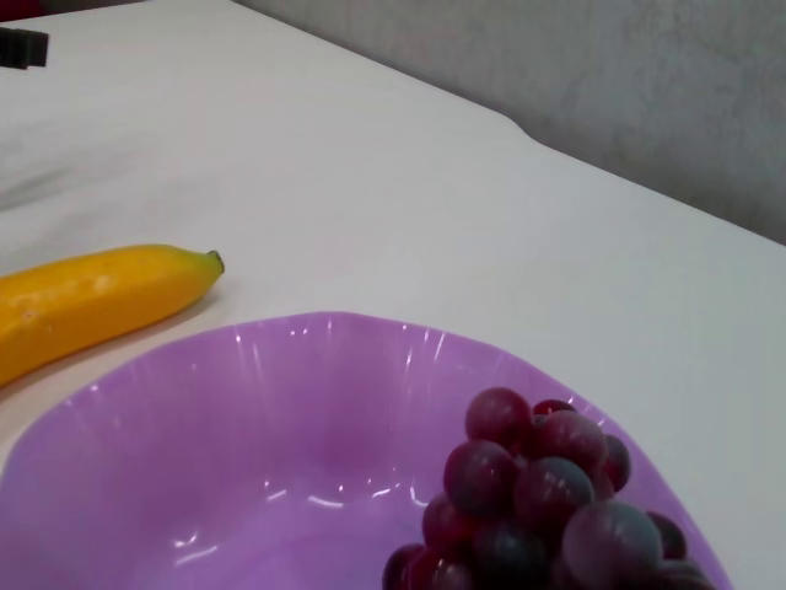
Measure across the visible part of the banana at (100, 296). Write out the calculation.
True size ≈ 4.0 cm
Opposite edges: (83, 255), (116, 336)
Size in pixels = √((116 − 83)² + (336 − 255)²) = 87 px
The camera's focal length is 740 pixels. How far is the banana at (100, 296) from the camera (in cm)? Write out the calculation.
Depth = focal length × true size ÷ size in pixels = 740 × 4.0 ÷ 87 = 34.0 cm
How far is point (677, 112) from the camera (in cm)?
55.7
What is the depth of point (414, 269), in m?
0.440
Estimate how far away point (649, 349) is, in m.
0.407
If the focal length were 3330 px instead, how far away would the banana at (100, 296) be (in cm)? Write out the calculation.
Depth = focal length × true size ÷ size in pixels = 3330 × 4.0 ÷ 87 = 153.1 cm
